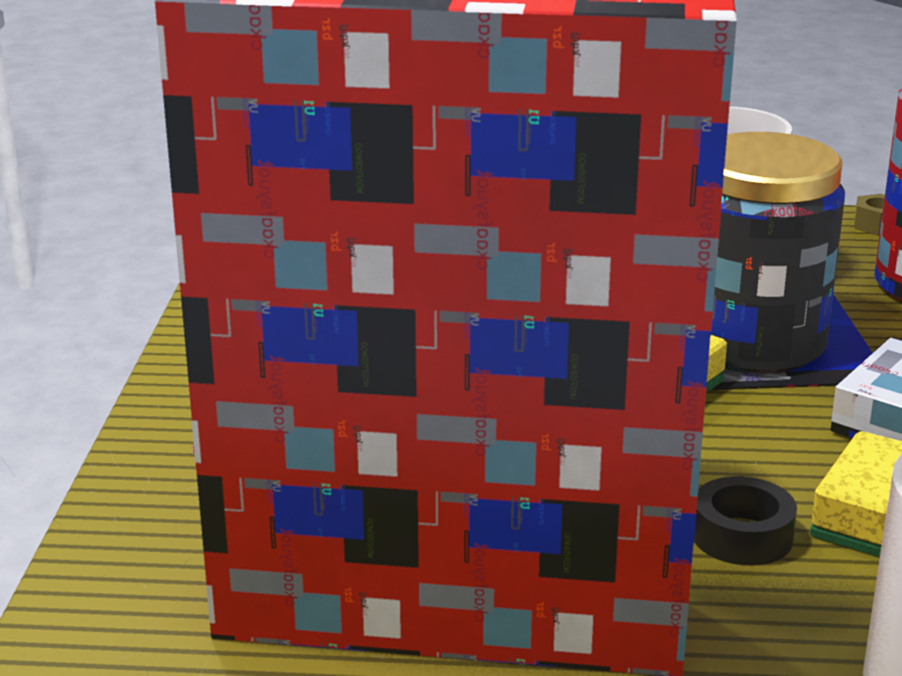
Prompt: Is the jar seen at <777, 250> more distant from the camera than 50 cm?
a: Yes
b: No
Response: a

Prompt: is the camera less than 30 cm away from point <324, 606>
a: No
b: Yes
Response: a

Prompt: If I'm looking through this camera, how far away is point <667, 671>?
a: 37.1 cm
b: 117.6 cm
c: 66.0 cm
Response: c

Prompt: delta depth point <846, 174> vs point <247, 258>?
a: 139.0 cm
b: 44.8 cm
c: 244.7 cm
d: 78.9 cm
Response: c

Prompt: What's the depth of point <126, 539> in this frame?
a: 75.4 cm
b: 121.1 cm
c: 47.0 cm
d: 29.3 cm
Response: a

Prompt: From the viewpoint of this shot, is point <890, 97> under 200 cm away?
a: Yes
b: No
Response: b

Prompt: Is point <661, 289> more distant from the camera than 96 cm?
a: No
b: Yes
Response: a

